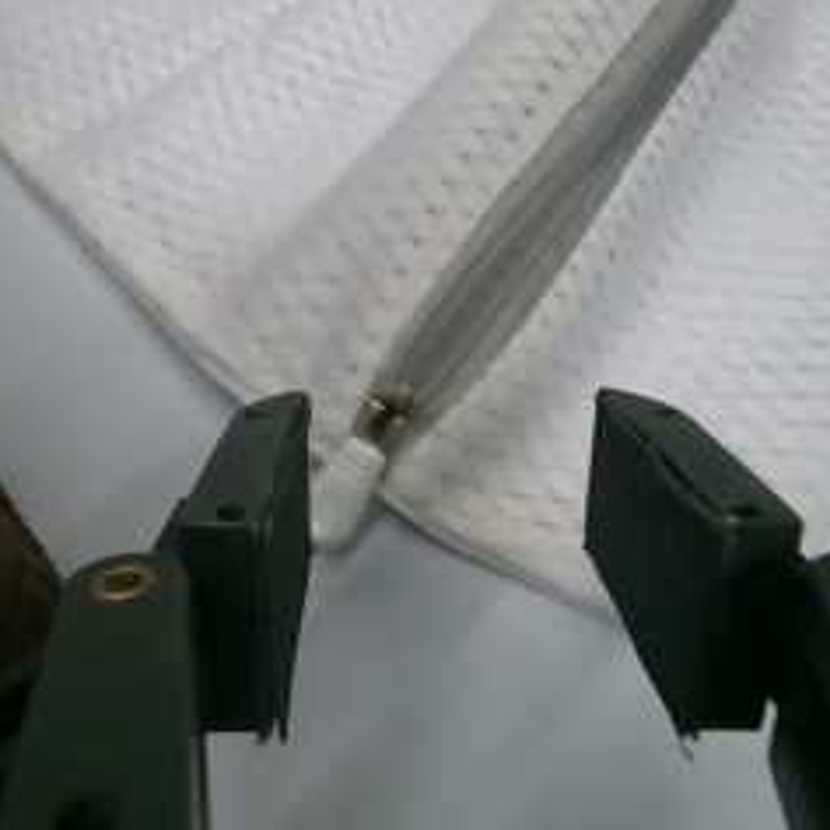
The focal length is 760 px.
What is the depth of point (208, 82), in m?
0.186
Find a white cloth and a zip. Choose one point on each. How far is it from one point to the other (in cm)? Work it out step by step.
White cloth: pixel (271, 138), depth ≈ 17.7 cm
Zip: pixel (516, 246), depth ≈ 14.6 cm
Gap across the image ≈ 6.0 cm
Depth gap = 17.7 - 14.6 = 3.1 cm
Straight-line distance = sqrt(gap across the image^2 + depth gap^2) = sqrt(6.0^2 + 3.1^2) = 6.8 cm
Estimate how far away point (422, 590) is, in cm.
12.7
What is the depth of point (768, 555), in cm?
7.0
